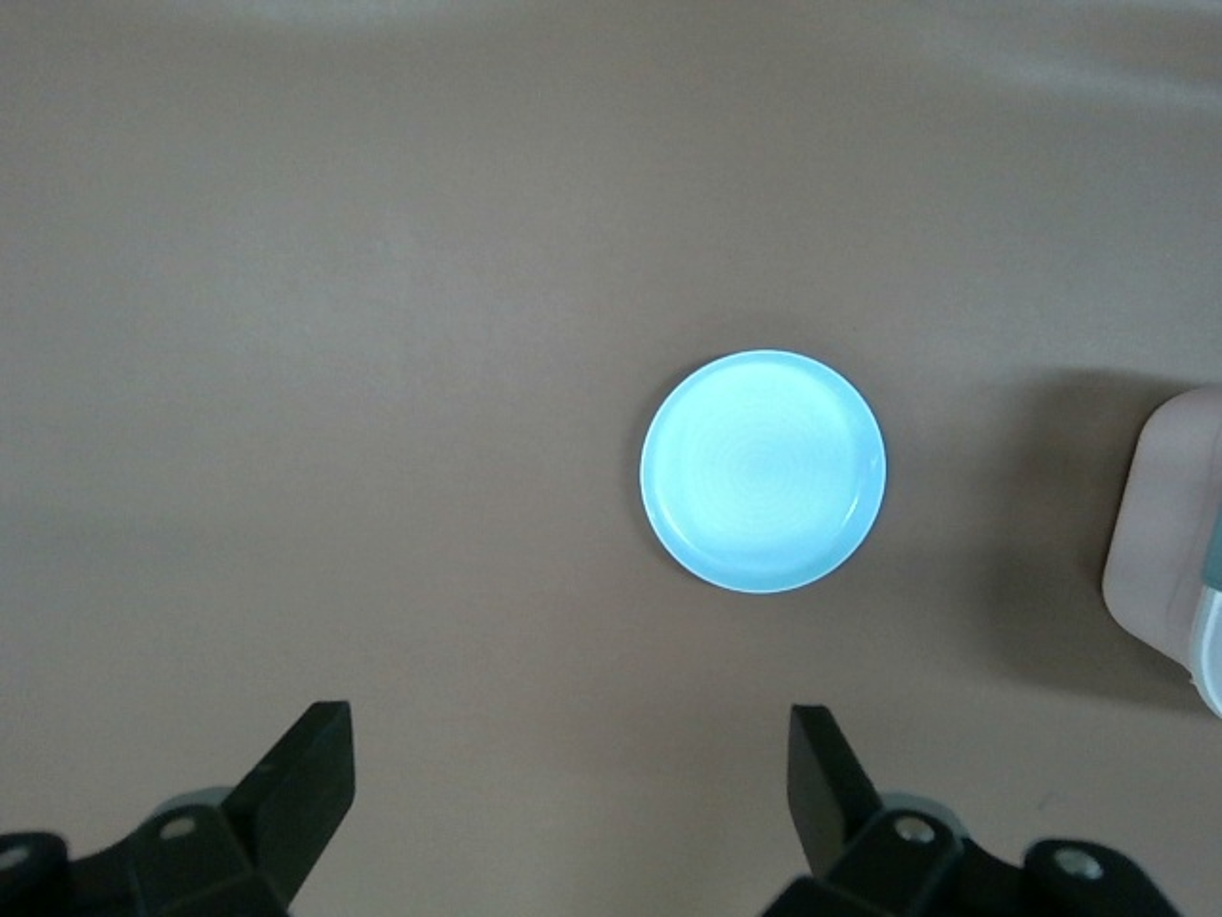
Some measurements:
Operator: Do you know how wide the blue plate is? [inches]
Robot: about 7.3 inches
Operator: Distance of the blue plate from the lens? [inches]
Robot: about 22.5 inches
